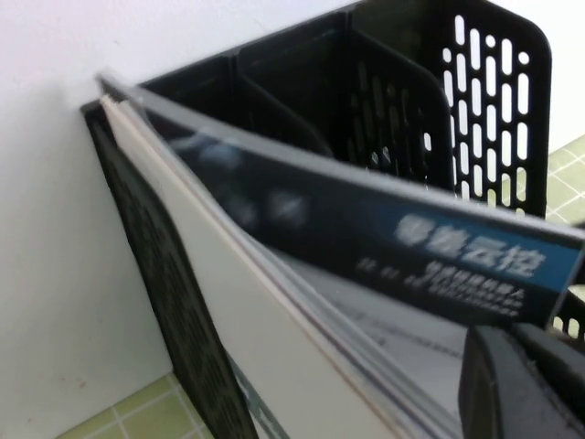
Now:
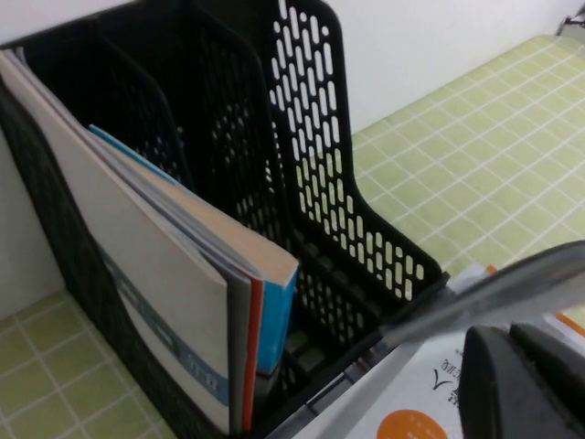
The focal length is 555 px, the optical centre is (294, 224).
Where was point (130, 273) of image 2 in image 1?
[282, 411]
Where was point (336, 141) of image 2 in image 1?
[524, 199]
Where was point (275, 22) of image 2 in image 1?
[445, 49]
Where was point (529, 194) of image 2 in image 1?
out of view
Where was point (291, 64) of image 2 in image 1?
[461, 101]
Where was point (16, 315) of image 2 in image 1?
[118, 406]
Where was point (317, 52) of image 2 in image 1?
[506, 85]
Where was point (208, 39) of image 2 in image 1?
[368, 76]
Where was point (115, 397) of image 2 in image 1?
out of view
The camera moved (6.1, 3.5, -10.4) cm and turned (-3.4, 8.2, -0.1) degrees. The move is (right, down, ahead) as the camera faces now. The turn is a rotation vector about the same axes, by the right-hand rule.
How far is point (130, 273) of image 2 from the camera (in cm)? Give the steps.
In image 1: (282, 411)
Lens distortion: small
Without the rotation = (282, 411) rotated by (3.4, -8.2, 0.1) degrees = (202, 377)
Parallax in y = 377 - 273 = 104 px
Pixels from centre = 377 - 224 = 153 px
Depth = (focal length × move down - pixels from centre × move ahead) / parallax = (555 × 3.5 - 153 × (-10.4)) / 104 = (1942.5 - (-1591.2)) / 104 = 3533.7 / 104 = 34.0 cm
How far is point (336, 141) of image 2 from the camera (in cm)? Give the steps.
In image 1: (524, 199)
Lens distortion: small
Without the rotation = (524, 199) rotated by (3.4, -8.2, 0.1) degrees = (436, 168)
Parallax in x = 436 - 336 = 100 px
Pixels from centre = 436 - 294 = 142 px
Depth = (focal length × move right - pixels from centre × move ahead) / parallax = (555 × 6.1 - 142 × (-10.4)) / 100 = (3385.5 - (-1476.8)) / 100 = 4862.3 / 100 = 48.6 cm
